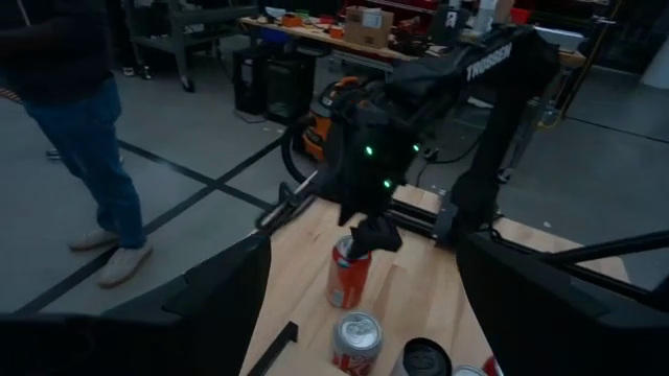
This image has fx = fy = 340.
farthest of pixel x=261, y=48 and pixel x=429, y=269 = Pixel x=261, y=48.
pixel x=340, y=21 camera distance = 3.07 metres.
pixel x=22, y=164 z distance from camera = 2.09 metres.
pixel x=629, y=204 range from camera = 2.59 metres.
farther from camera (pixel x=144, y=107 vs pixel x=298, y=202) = Pixel x=144, y=107.
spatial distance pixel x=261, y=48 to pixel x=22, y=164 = 1.96 metres.
